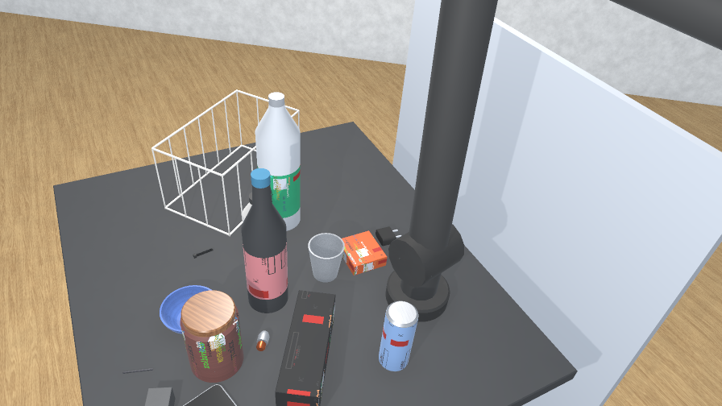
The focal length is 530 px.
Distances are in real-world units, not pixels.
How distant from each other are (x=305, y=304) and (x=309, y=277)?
0.473 feet

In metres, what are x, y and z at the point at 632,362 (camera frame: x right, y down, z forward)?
(0.544, 0.321, 1.060)

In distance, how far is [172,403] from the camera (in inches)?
32.67

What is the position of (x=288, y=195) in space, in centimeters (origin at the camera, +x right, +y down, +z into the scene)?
(-15.2, -1.6, 110.2)

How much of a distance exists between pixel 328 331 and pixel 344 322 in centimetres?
10.7

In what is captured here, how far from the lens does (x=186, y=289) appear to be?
98.5 centimetres

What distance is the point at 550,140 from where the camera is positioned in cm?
108.9

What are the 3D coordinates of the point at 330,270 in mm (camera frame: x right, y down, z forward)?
(-59, 132, 1033)

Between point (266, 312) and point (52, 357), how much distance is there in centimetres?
127.9

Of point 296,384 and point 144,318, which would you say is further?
point 144,318

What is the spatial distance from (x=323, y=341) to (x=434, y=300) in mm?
245

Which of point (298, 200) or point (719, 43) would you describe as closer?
point (719, 43)

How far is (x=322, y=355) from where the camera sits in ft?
2.791

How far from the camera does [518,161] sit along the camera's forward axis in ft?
3.911

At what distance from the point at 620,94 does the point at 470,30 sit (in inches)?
16.17

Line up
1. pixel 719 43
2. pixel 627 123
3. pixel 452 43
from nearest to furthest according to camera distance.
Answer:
pixel 719 43 < pixel 452 43 < pixel 627 123

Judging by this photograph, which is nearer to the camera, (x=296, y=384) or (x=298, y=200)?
(x=296, y=384)

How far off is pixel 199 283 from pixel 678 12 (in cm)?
88.6

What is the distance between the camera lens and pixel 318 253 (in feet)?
3.521

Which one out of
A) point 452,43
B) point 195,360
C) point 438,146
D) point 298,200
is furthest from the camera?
point 298,200

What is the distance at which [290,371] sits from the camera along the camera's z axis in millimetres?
825

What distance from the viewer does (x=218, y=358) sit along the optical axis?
832 millimetres

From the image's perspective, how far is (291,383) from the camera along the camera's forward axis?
809 mm
